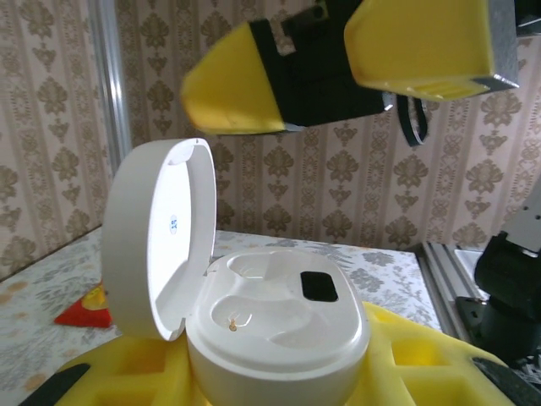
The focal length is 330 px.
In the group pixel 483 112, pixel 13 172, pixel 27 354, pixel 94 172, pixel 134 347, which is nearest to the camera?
pixel 134 347

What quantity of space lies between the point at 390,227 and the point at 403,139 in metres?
0.194

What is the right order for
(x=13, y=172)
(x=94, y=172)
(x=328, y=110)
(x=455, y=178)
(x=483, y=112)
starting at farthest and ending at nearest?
(x=94, y=172)
(x=455, y=178)
(x=483, y=112)
(x=13, y=172)
(x=328, y=110)

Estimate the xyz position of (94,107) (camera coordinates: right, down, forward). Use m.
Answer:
(-0.405, -0.216, 0.739)

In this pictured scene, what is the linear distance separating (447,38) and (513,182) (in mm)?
708

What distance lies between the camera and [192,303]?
0.071 m

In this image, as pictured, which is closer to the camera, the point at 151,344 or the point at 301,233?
the point at 151,344

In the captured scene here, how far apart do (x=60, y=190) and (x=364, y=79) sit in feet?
2.446

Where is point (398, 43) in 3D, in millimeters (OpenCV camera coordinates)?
(31, -40, 82)

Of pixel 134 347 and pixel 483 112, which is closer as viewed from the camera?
pixel 134 347

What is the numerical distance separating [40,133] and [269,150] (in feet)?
1.470

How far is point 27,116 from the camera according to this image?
58.8cm

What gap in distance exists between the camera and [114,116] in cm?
76.3

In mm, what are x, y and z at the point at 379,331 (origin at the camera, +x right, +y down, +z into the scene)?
(22, 27, 69)

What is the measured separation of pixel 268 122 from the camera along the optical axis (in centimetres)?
17.4

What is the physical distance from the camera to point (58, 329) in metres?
0.448

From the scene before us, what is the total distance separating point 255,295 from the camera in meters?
0.075

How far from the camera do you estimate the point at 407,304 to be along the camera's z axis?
0.515m

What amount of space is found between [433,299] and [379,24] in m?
0.552

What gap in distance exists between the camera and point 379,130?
670 mm

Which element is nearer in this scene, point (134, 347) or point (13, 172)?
point (134, 347)

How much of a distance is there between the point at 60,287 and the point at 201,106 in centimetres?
54.2

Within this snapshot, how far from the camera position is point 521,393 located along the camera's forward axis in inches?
2.05
